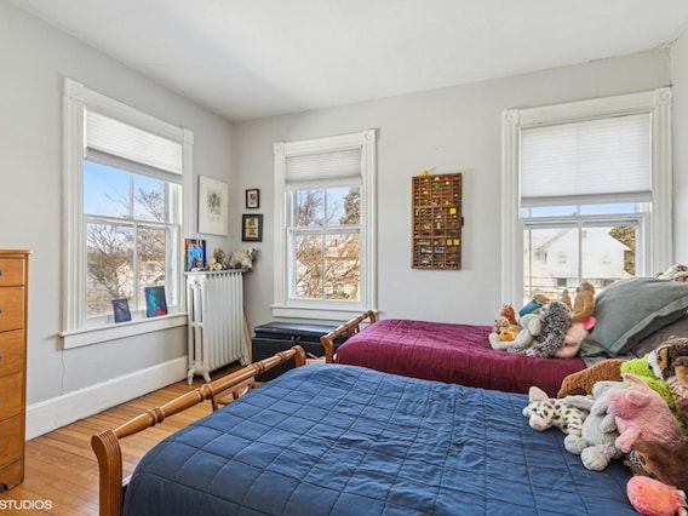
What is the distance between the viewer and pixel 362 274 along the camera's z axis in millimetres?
3417

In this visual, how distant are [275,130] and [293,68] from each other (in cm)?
99

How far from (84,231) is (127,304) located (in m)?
0.68

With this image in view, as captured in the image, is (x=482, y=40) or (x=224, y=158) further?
(x=224, y=158)

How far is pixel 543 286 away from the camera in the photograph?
292 cm

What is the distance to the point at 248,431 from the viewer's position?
1098mm

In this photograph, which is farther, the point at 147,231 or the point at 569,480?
the point at 147,231

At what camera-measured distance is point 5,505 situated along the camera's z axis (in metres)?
1.64

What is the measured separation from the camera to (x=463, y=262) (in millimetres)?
3095

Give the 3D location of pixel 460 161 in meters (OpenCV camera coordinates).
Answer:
(1.01, -0.83, 3.10)

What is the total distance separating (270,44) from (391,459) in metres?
2.64

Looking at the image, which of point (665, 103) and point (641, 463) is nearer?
point (641, 463)

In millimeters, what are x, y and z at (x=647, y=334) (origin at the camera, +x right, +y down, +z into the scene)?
(1411, 358, 1687)

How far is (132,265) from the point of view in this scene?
2.95 m

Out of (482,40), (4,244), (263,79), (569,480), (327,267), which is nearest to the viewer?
(569,480)

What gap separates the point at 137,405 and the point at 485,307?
2.90m

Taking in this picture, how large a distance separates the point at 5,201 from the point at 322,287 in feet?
8.07

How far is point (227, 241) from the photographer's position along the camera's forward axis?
12.7 ft

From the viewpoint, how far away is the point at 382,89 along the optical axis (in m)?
3.17

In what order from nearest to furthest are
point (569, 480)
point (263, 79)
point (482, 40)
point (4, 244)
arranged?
point (569, 480) < point (4, 244) < point (482, 40) < point (263, 79)

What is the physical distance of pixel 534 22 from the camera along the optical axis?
7.52 feet

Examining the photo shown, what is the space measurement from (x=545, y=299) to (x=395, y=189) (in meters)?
1.60

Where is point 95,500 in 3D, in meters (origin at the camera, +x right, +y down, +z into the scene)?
(-1.18, 1.15, 1.68)
